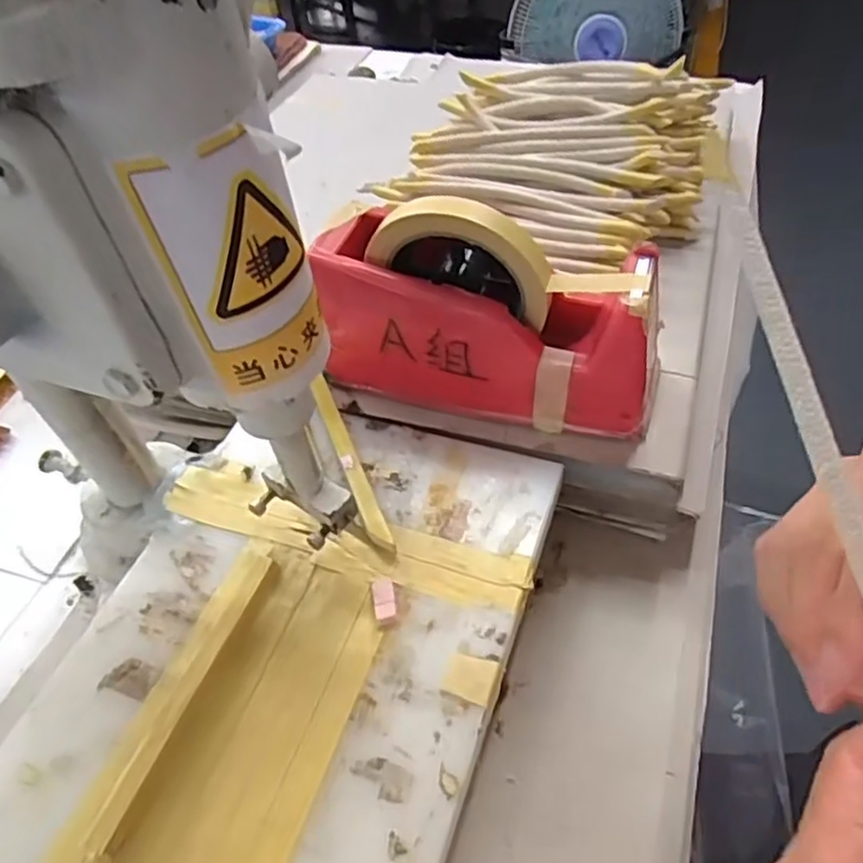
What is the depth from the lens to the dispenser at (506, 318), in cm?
38.9
